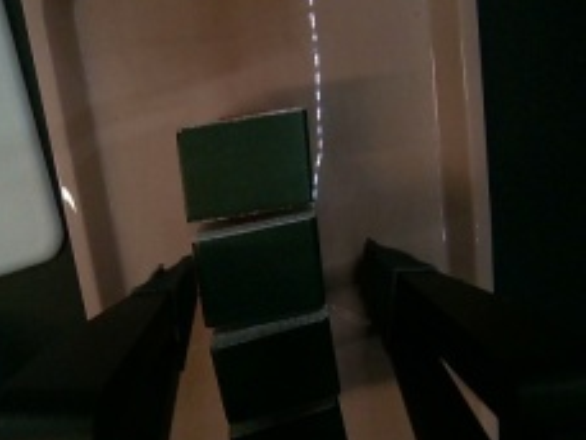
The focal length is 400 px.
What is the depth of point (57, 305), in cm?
16.2
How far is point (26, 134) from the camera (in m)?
0.150
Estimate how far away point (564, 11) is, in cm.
15.1
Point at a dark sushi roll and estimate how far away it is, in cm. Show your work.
Position in the image: (259, 280)
Opposite edges: (201, 283), (319, 261)
Size in the image = √((319 - 201)² + (283 - 261)²) = 120 px
True size ≈ 3.7 cm
Distance from the camera = focal length × true size / size in the image = 400 × 3.7 / 120 = 12.3 cm
